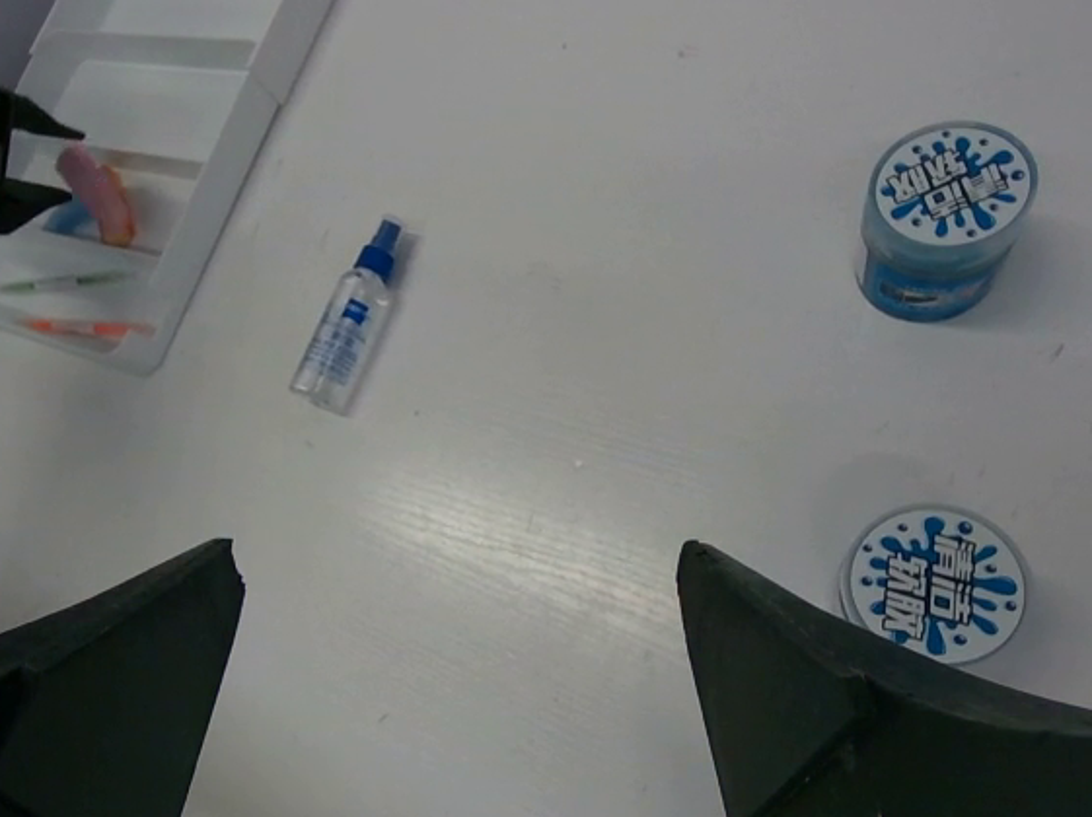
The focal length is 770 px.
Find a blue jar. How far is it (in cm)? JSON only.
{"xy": [950, 193], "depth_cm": 32.2}
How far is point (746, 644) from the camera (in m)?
0.109
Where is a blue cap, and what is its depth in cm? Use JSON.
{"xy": [376, 257], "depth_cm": 48.8}
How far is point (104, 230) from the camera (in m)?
0.601
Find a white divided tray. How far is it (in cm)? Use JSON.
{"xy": [172, 86], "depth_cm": 63.9}
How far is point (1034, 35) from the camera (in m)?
0.398
